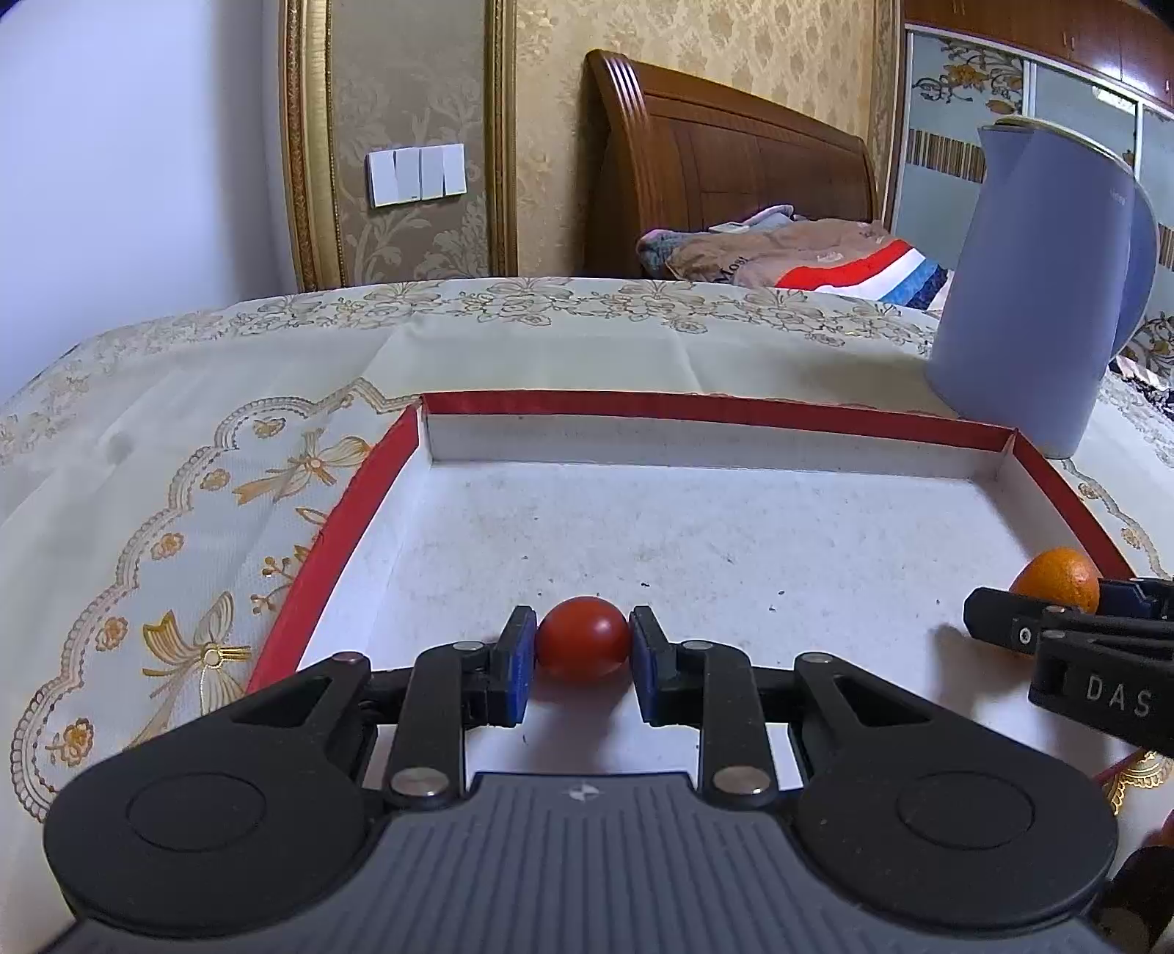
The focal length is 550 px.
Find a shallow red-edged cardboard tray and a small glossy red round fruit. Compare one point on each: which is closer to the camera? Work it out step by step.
Shallow red-edged cardboard tray: at (705, 409), depth ≈ 23.7 cm
Small glossy red round fruit: at (582, 637), depth ≈ 13.7 cm
Depths: 13.7 < 23.7
Closer: small glossy red round fruit
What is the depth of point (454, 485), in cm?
23.4
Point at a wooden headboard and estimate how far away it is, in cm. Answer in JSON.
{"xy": [734, 162], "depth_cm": 121.5}
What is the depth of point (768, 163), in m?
1.33
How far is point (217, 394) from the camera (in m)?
0.31
